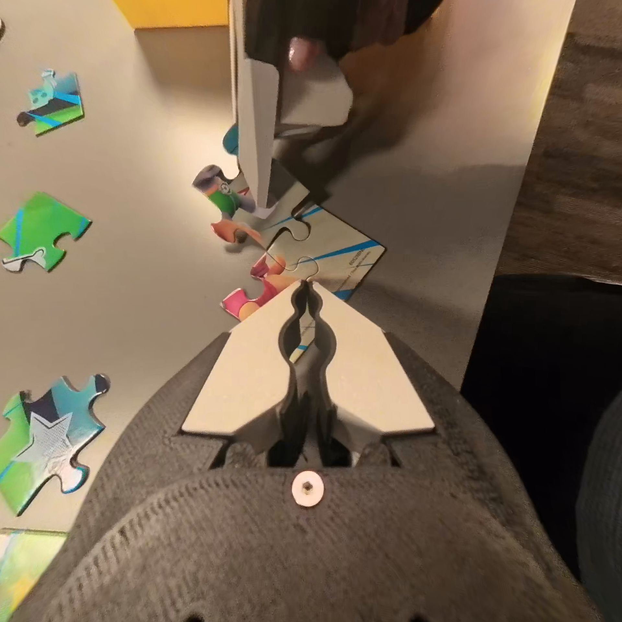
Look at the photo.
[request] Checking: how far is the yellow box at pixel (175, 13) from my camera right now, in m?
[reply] 0.223 meters
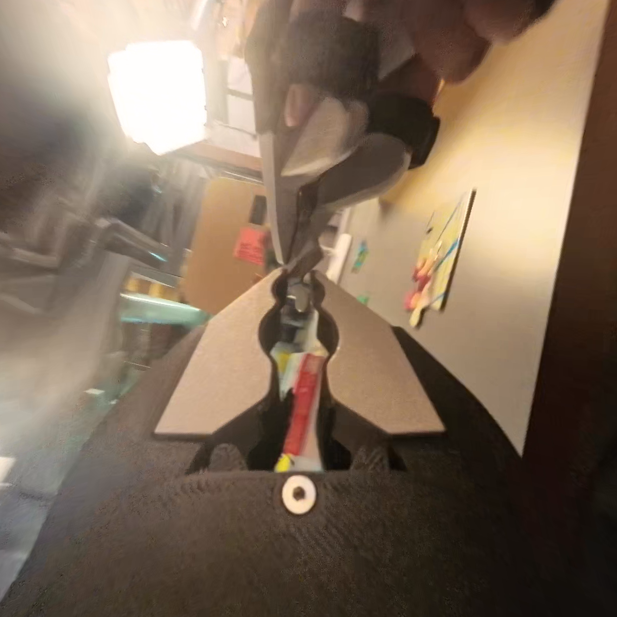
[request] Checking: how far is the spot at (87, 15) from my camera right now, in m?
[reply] 2.090 meters
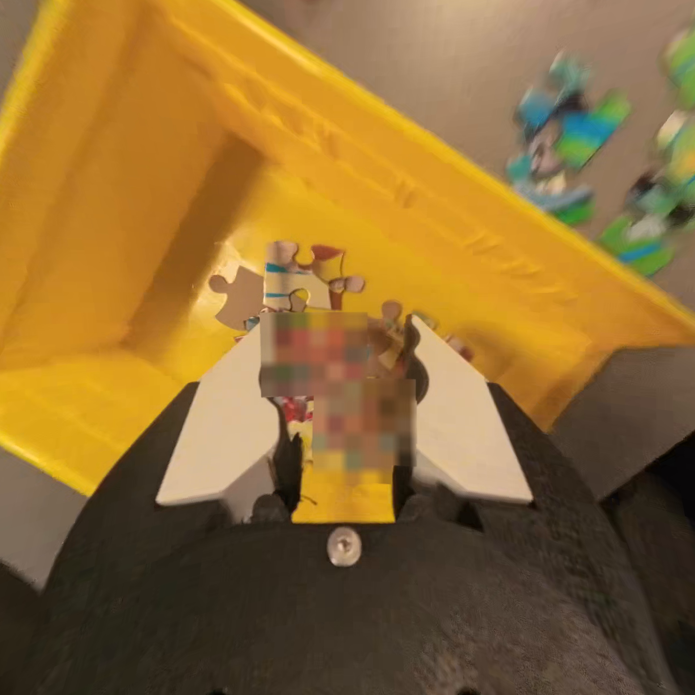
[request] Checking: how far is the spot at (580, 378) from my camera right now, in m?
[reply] 0.171 meters
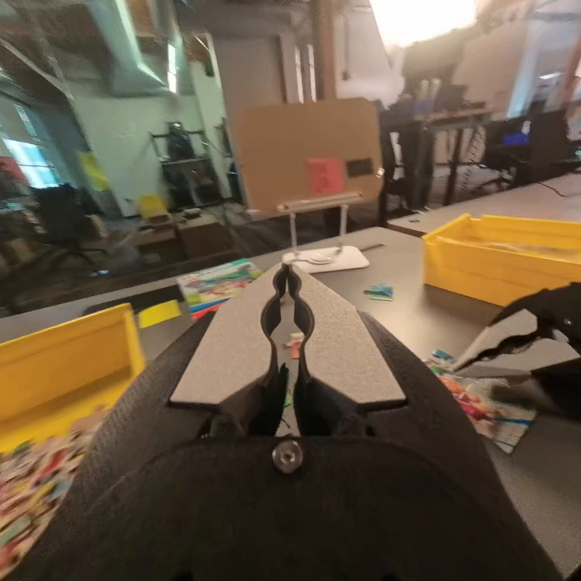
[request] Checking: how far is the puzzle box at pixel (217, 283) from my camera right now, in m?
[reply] 0.549 meters
